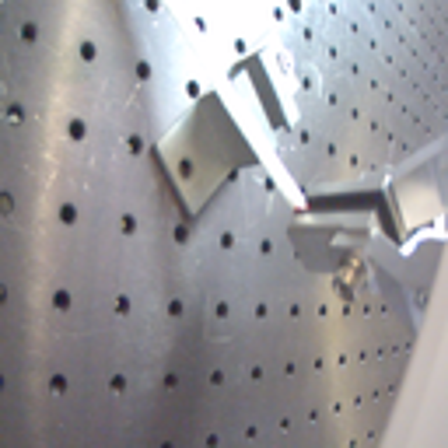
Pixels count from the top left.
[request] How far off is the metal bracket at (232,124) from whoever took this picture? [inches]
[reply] 5.8 inches or so.
